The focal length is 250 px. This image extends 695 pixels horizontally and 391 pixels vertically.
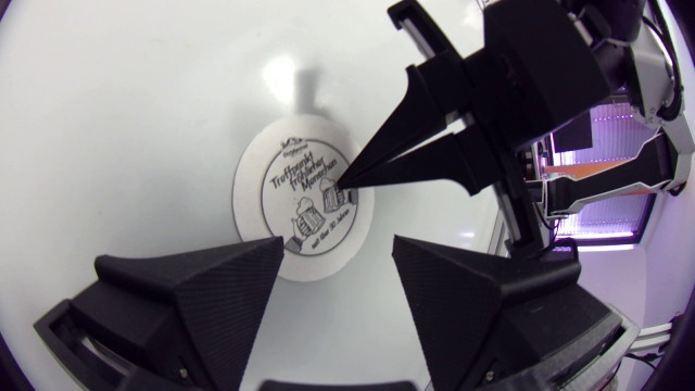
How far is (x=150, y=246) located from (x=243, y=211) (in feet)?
0.18

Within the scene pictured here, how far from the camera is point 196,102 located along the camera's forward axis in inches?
4.27

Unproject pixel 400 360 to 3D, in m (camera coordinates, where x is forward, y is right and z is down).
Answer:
(0.199, 0.067, 0.191)

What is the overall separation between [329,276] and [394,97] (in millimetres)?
158

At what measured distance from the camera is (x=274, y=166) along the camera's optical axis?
0.443 ft

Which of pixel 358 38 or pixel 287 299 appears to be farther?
pixel 358 38

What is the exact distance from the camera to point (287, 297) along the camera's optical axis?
0.437ft

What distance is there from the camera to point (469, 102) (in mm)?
104

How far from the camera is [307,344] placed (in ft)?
0.45

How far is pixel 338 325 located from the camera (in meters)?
0.15

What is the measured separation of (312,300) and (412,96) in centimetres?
13.3

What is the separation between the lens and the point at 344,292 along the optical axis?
16.0 centimetres

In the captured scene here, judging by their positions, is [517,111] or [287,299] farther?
[287,299]

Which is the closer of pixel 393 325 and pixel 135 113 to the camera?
pixel 135 113

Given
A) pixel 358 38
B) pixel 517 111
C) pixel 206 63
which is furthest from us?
pixel 358 38

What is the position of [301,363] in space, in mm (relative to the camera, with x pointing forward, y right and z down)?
(133, -24, 128)

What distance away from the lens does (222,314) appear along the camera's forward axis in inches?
2.43

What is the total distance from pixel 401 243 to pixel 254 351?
10.8 centimetres

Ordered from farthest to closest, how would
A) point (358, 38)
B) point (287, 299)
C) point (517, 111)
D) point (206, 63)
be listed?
point (358, 38) → point (287, 299) → point (206, 63) → point (517, 111)

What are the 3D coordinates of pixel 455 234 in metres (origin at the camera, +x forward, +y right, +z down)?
(0.271, 0.146, 0.070)

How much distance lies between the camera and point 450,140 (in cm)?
10.6

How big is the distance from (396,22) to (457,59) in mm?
48

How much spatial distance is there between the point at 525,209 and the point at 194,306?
0.14 m
